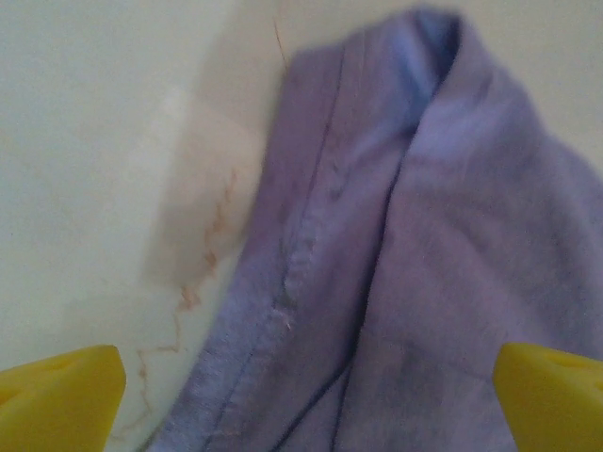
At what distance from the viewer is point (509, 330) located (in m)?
0.125

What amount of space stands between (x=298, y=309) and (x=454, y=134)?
78 millimetres

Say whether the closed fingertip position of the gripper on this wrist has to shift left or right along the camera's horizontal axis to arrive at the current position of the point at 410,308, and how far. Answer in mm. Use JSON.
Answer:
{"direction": "right", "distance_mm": 33}

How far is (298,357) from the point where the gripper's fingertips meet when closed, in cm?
2.4

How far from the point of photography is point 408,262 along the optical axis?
0.395 feet

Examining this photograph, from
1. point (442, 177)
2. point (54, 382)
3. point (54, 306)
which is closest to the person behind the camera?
point (54, 382)

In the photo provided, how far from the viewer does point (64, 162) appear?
0.102 metres

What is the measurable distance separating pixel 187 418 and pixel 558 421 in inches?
3.69

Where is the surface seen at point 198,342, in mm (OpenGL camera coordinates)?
(-31, -35, -110)

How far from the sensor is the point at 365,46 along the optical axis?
12.2 cm

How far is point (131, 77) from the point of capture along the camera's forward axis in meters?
0.106

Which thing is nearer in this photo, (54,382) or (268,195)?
(54,382)

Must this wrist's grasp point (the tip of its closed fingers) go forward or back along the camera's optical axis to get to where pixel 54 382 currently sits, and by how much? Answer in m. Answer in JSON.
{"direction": "back", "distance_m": 0.021}

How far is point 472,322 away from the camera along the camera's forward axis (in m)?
0.122

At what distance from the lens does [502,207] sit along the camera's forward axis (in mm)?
127

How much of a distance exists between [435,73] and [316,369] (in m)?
0.106

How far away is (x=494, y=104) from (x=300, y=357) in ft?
0.348

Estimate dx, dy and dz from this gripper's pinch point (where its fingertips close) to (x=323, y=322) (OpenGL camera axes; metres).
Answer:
(0.005, 0.004, -0.024)

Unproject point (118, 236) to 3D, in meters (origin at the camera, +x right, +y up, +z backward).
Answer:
(-0.052, -0.003, -0.105)

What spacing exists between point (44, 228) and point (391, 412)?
11.7cm

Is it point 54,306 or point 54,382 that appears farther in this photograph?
point 54,306

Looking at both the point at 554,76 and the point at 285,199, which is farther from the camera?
the point at 554,76

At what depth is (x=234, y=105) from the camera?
112mm

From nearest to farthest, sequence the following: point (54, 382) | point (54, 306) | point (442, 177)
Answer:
point (54, 382), point (54, 306), point (442, 177)

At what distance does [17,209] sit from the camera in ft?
0.326

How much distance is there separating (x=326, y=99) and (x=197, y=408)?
0.338 feet

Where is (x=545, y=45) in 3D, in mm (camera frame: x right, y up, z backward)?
(92, 68, -138)
